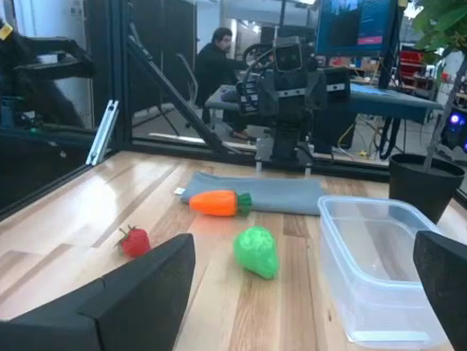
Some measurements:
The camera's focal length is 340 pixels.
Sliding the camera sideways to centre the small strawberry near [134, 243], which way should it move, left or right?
Left.
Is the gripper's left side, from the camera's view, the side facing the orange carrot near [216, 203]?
Yes.
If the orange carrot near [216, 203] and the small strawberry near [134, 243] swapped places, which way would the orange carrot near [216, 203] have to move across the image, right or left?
Left.
